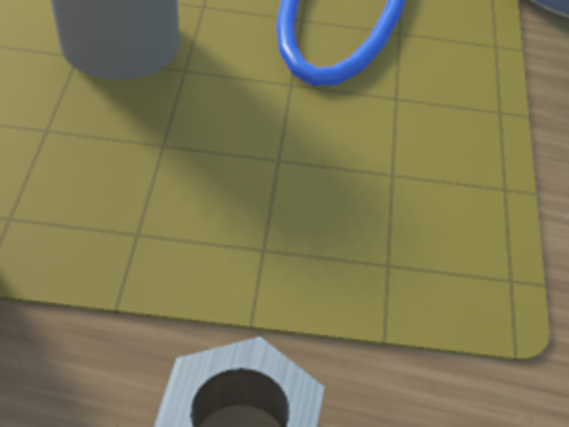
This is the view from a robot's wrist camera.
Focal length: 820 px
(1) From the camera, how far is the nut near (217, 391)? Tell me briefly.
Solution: Around 0.216 m.
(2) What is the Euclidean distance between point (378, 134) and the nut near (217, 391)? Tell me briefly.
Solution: Around 0.121 m, point to point.
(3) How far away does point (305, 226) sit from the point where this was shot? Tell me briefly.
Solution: 0.266 m.
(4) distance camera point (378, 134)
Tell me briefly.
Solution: Approximately 0.295 m.
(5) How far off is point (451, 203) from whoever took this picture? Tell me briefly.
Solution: Depth: 0.276 m.
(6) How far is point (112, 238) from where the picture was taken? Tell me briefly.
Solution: 0.259 m, roughly.
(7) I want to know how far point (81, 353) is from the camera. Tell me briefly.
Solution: I'd say 0.234 m.
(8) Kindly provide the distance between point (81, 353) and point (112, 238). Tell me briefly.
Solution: Looks like 0.040 m.
